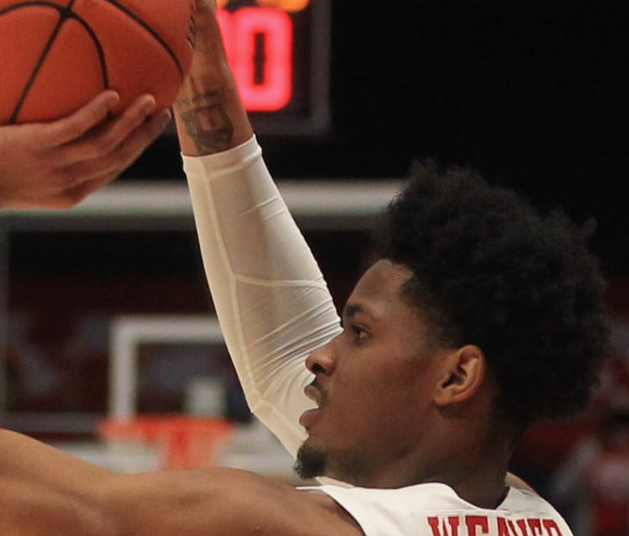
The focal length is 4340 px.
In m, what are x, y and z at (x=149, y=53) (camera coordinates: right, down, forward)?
(-0.20, -0.26, 5.34)

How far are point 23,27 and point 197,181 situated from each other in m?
1.02

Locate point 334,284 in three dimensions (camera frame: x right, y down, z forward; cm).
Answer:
(12, 10, 2588)

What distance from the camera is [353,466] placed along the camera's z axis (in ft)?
17.5

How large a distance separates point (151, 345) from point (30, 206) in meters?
14.5

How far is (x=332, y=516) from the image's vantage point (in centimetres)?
492

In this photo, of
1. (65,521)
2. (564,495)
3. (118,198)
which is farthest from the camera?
(564,495)

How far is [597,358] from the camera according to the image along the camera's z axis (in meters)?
5.42

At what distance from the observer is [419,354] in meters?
5.25

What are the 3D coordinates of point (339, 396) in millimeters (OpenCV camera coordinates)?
(30, 157, 5327)

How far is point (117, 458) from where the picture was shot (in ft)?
59.5

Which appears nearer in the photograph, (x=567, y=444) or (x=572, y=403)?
(x=572, y=403)

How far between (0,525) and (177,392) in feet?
50.5

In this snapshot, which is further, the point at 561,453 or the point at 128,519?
the point at 561,453

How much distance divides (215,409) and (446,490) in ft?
43.7

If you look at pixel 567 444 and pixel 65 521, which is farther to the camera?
pixel 567 444

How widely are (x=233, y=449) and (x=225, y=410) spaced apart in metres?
0.38

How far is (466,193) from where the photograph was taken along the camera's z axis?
5.45 metres

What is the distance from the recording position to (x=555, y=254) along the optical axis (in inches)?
210

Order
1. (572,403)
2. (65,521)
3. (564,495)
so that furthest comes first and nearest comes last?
(564,495), (572,403), (65,521)

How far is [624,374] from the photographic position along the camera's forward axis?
26.4 meters

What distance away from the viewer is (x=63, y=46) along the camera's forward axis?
5141 mm

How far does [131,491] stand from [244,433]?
1345cm
